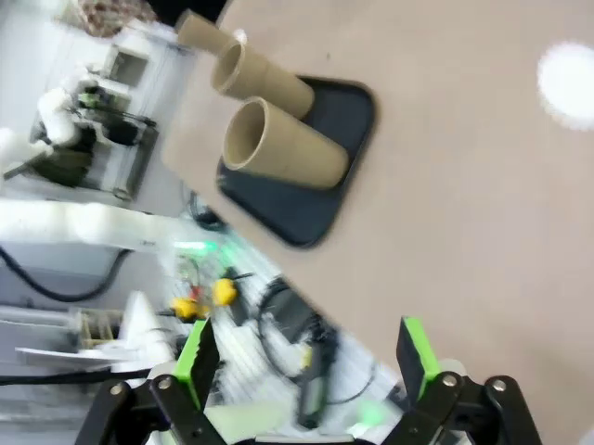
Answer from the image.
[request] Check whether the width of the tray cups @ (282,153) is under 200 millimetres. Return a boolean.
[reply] True
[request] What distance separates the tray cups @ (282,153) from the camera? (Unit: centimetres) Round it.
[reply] About 37 centimetres.
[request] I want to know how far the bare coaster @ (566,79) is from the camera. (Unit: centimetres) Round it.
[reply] About 26 centimetres.
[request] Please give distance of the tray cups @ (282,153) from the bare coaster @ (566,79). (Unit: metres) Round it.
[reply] About 0.34 metres.
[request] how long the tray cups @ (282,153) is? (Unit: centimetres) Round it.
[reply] About 17 centimetres.
